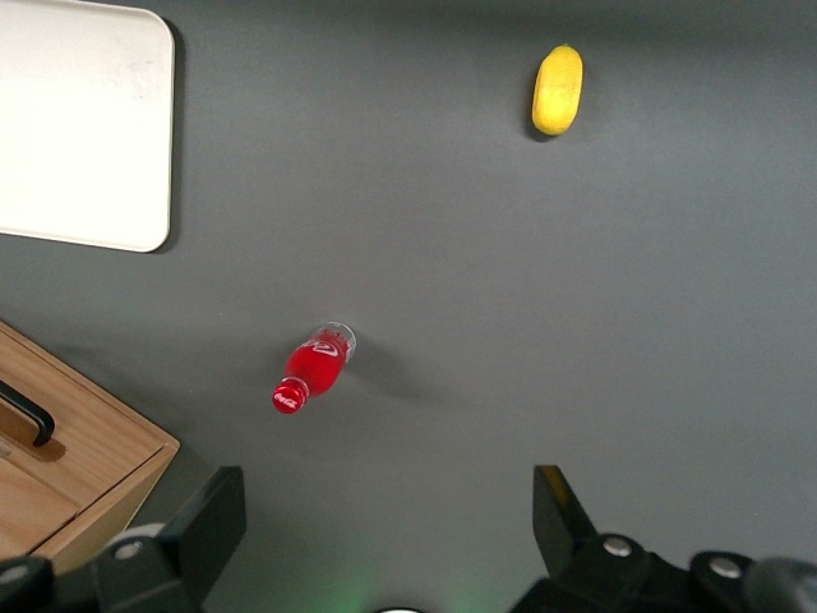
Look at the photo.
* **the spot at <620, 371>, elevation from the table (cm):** 0.0
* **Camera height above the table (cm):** 58.6
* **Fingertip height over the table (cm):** 44.6
